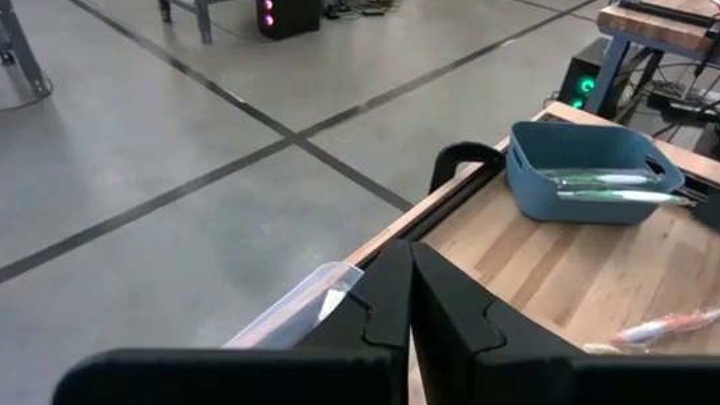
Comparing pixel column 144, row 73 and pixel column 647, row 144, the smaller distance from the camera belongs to pixel column 647, row 144.
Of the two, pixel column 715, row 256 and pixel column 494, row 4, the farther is pixel column 494, row 4.
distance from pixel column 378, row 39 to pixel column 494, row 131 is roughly 1.55m
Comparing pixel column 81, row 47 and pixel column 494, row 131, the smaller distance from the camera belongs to pixel column 494, row 131.
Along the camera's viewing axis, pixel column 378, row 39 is 3.56m out.
